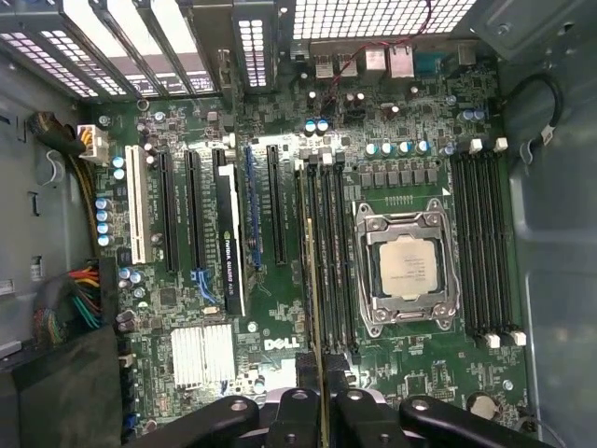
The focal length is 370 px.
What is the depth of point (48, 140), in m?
0.217
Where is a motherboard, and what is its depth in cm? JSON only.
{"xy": [364, 226], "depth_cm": 28.5}
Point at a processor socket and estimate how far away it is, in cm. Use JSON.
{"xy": [407, 280], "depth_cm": 28.0}
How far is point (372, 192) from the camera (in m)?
0.288
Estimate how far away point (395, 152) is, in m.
0.289
